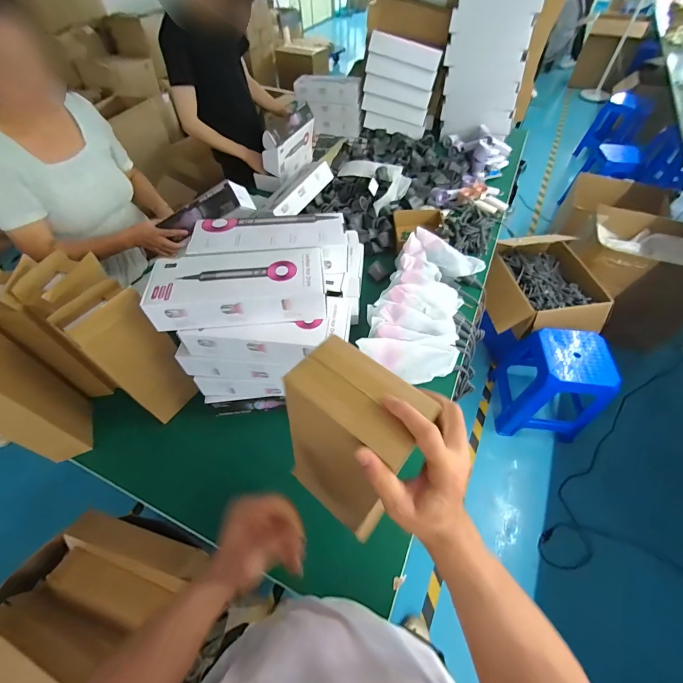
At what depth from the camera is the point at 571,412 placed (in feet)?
5.665

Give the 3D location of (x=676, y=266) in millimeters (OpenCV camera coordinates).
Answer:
(1647, -370, 1627)

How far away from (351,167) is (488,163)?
70.9 centimetres

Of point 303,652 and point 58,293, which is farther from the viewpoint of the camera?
point 58,293

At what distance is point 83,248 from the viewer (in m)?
0.824

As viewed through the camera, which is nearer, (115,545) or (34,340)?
(34,340)

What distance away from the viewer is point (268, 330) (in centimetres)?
70.2

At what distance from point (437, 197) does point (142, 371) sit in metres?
1.375

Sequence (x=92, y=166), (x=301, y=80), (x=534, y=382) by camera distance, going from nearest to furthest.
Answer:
1. (x=92, y=166)
2. (x=534, y=382)
3. (x=301, y=80)

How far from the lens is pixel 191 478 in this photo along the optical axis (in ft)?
3.526

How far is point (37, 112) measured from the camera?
2.752ft

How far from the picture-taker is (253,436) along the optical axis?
1135 millimetres

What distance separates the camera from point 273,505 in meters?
0.393

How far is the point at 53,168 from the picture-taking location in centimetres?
91.9

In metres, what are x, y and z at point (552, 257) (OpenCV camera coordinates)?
(1.175, -0.469, 1.846)

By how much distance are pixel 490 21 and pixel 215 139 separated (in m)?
1.341

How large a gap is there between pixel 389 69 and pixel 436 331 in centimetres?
155.3

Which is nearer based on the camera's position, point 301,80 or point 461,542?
point 461,542

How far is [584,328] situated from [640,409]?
0.461m

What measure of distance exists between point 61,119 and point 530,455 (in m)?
2.180

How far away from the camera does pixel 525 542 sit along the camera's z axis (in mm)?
1408

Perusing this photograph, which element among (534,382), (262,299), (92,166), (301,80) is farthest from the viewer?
(301,80)

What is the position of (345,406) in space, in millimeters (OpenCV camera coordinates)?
(4, 64, 327)
